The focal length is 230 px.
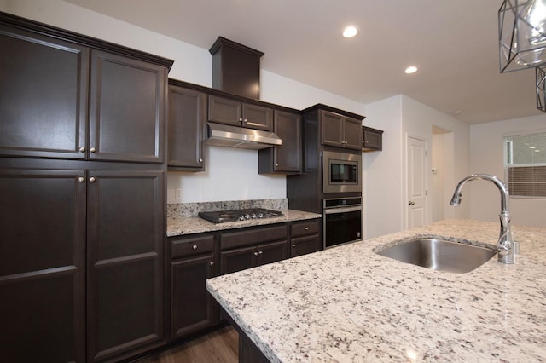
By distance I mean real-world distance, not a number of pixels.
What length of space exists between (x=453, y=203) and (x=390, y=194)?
111 inches

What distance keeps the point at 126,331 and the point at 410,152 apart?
166 inches

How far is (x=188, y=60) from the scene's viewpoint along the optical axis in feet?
7.77

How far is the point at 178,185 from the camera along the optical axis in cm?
231

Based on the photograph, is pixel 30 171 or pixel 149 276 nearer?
pixel 30 171

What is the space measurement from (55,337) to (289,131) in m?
2.57

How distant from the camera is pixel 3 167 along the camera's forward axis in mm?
1229

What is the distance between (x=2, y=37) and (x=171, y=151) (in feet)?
3.55

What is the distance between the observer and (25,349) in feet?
4.18

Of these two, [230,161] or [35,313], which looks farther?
[230,161]

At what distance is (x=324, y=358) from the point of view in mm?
437

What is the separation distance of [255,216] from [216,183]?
2.17 feet

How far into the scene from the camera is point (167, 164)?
72.1 inches

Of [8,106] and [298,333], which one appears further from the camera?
[8,106]

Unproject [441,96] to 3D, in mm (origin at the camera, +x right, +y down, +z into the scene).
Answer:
(2796, -1409, 3736)

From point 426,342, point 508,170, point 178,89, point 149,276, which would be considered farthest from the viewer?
point 508,170

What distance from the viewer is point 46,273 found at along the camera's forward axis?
1318mm

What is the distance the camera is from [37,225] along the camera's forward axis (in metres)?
1.30

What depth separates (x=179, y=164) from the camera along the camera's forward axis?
2.00 metres

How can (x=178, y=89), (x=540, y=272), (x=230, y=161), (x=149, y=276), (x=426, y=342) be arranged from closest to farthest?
(x=426, y=342), (x=540, y=272), (x=149, y=276), (x=178, y=89), (x=230, y=161)

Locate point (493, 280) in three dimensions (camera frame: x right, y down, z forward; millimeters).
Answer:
(773, 348, 789)

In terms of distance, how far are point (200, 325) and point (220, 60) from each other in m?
2.48

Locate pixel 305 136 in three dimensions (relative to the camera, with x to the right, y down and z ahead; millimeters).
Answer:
(419, -571, 2869)
